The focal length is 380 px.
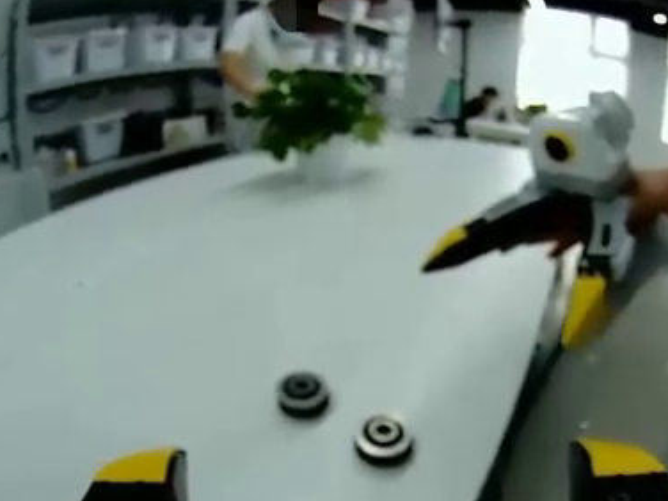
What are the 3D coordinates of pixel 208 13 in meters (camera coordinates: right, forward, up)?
(-0.994, 2.371, 1.812)

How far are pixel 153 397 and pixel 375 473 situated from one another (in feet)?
0.687

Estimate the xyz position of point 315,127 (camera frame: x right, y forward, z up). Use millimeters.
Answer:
(-48, 866, 293)

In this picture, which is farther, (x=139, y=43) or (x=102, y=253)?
(x=139, y=43)

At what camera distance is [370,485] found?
0.736ft

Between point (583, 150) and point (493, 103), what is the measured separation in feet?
14.226

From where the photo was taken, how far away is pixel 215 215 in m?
0.749

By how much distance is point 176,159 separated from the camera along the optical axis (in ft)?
8.844

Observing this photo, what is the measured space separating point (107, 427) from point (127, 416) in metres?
0.022

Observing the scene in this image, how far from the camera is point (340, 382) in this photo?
32.2 centimetres

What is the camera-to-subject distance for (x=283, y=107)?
33.29 inches

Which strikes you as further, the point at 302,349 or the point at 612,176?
the point at 302,349

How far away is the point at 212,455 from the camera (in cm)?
24.8

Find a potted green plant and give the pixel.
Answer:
[310,109]

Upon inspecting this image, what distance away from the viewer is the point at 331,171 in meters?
0.939

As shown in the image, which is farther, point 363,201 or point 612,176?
point 363,201

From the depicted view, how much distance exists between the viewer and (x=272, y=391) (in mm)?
313

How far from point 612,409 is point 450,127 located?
2.147 m
